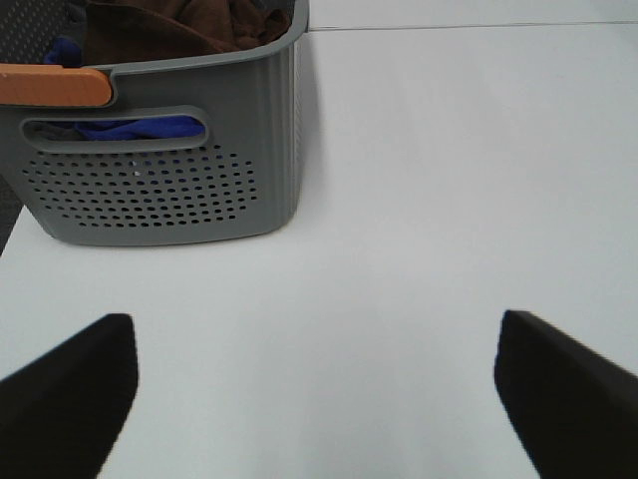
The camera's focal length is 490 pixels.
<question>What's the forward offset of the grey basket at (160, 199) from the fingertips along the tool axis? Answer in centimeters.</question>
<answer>About 26.7 centimeters along the axis.</answer>
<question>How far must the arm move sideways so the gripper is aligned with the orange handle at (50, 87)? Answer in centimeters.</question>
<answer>Close to 15.3 centimeters to the left.</answer>
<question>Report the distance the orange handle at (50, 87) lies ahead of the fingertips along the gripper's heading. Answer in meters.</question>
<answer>I'd say 0.199 meters.</answer>
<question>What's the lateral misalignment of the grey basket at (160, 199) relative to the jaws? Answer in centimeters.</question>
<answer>About 11.9 centimeters to the left.</answer>
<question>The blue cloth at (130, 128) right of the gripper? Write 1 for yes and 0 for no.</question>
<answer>0</answer>
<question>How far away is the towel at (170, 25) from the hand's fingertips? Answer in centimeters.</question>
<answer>The gap is 40.7 centimeters.</answer>
